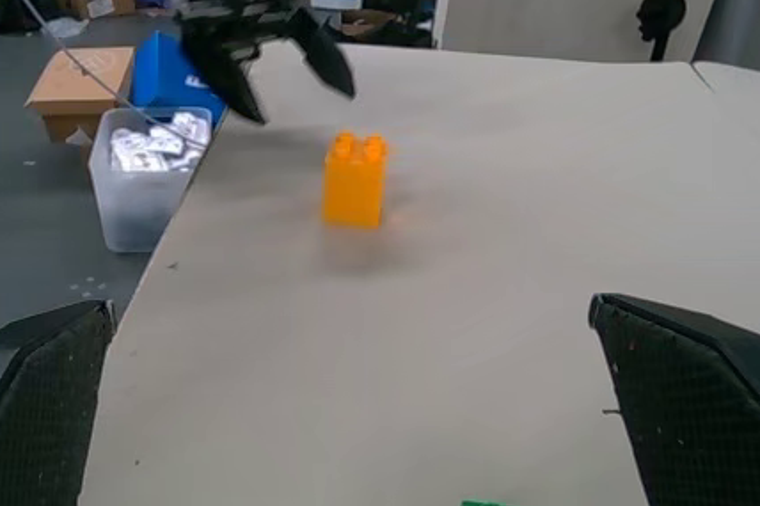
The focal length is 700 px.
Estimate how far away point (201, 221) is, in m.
0.374
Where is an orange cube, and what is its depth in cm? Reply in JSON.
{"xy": [357, 162], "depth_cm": 35.2}
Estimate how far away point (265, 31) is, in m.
0.432
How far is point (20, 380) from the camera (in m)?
0.071
